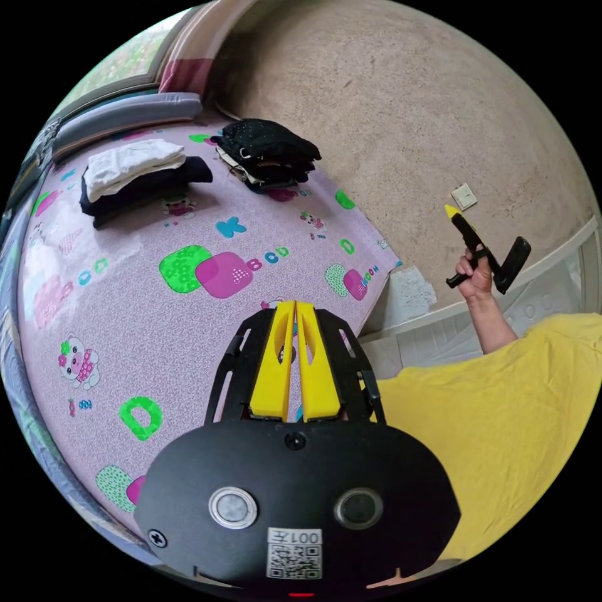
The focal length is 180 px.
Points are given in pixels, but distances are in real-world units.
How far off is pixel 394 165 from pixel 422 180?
164 mm

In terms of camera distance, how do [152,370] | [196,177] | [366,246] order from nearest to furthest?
[152,370] → [196,177] → [366,246]

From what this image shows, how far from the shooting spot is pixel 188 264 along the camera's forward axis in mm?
434

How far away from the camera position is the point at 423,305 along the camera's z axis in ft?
3.50

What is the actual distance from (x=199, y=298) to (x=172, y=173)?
0.42 meters

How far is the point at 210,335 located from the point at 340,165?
3.489ft

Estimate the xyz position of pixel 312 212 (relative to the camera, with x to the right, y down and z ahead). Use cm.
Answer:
(5.4, -48.1, 84.6)

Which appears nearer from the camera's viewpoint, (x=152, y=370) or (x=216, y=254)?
(x=152, y=370)

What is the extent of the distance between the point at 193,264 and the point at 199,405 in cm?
37.4

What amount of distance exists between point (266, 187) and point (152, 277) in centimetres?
61.8

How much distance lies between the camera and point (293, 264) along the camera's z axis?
643 mm

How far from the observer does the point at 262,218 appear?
647 mm

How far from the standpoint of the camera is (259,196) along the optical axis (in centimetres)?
68.4

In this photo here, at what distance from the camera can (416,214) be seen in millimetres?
768

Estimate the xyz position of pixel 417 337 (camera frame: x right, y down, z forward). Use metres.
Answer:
(1.405, 0.383, 1.855)

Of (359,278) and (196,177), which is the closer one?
(196,177)

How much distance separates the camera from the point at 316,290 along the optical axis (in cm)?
65.8

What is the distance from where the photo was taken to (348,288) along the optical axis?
2.518 ft

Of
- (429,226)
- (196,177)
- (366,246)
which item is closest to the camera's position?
(196,177)

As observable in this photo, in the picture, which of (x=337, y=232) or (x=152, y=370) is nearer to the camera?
(x=152, y=370)

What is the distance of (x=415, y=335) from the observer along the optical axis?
1.89m

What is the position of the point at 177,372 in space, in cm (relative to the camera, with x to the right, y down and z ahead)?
(-29.1, 15.6, 33.5)

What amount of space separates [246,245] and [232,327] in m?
0.29
